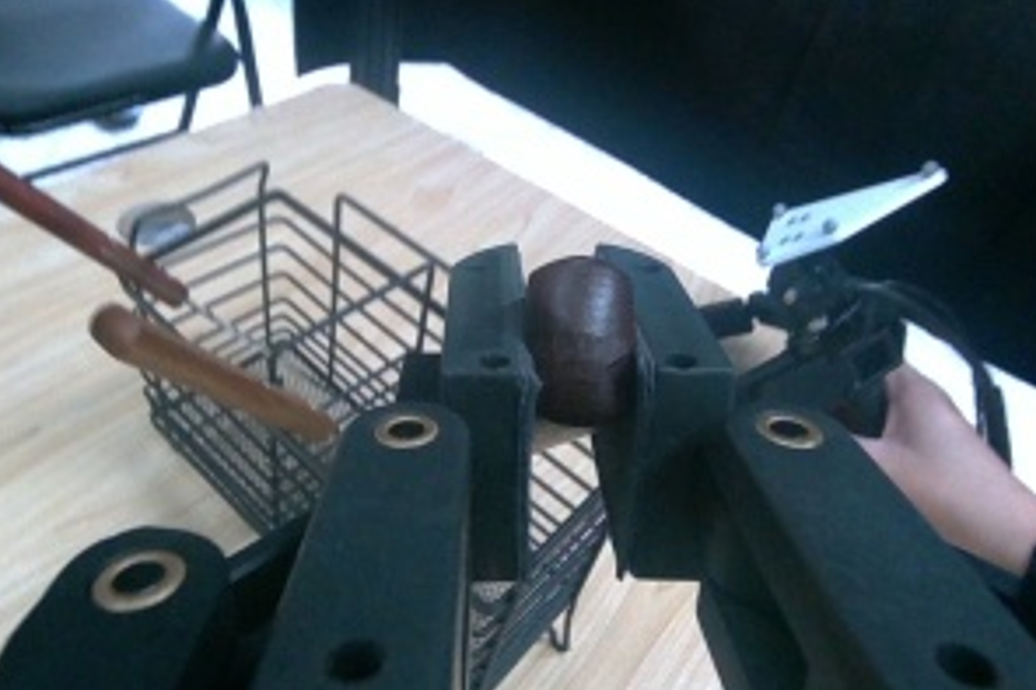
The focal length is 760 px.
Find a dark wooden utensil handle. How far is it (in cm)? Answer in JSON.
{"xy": [575, 341], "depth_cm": 8.5}
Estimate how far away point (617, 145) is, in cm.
154.1
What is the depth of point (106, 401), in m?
0.397
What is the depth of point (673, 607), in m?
0.356
